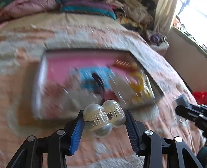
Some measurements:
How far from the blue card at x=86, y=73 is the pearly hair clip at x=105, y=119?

19.9 cm

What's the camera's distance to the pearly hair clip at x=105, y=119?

9.7 cm

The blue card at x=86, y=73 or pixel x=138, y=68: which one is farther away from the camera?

Pixel x=138, y=68

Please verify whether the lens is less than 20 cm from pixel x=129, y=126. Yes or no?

Yes

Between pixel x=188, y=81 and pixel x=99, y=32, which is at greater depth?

Pixel x=188, y=81

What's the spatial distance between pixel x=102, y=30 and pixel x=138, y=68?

39.2 cm

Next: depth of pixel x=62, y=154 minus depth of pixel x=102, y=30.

-52.8 cm

